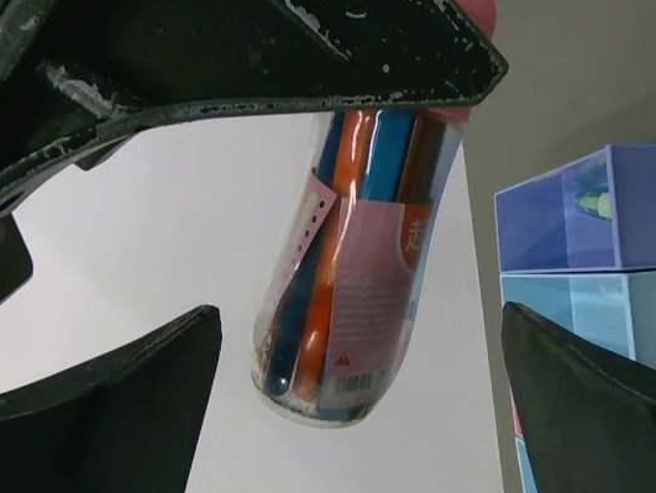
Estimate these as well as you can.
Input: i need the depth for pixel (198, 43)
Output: 99 mm
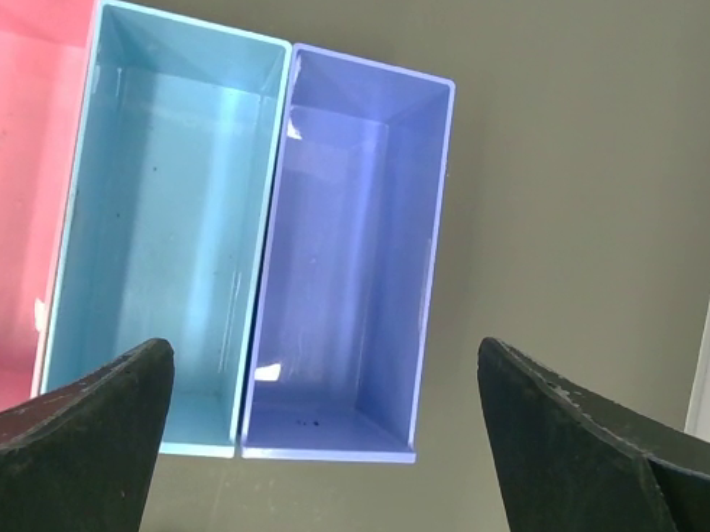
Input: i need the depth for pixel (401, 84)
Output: 259 mm
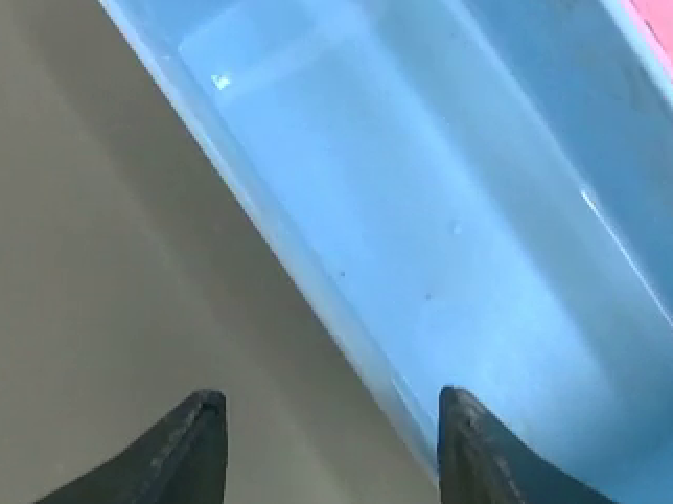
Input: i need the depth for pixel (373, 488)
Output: 211 mm
